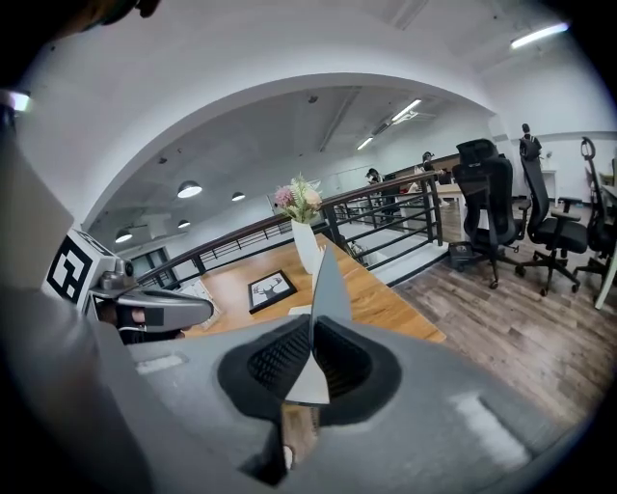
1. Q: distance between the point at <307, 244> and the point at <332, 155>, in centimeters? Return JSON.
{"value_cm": 656.5}
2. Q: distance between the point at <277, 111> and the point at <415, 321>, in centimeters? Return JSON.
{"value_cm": 429.0}
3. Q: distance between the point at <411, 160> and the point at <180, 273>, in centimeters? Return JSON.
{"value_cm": 993.6}
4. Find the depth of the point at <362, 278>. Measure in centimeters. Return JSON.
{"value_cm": 39.5}
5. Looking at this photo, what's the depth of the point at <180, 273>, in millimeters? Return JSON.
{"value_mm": 4738}
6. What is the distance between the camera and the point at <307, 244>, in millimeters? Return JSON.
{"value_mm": 489}
